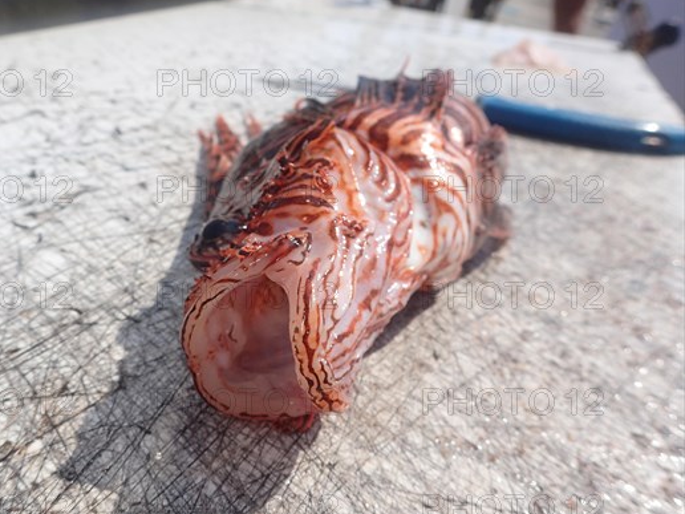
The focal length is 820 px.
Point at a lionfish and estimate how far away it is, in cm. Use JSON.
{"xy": [331, 238], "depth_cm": 31.2}
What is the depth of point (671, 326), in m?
0.43
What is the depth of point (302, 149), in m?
0.35
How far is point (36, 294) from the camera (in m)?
0.39
